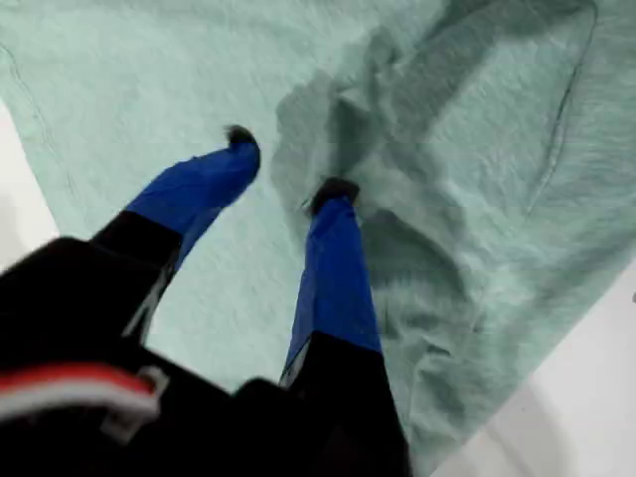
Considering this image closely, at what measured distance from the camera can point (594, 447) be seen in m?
0.219

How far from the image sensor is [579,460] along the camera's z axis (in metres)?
0.224

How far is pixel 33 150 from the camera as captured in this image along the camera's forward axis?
0.316m

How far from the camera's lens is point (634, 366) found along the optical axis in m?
0.201

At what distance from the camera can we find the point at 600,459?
0.220 m

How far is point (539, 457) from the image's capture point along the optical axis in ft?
0.762

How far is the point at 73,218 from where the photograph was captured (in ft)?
1.047

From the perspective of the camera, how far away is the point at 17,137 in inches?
12.55

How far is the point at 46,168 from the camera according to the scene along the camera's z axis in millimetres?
316
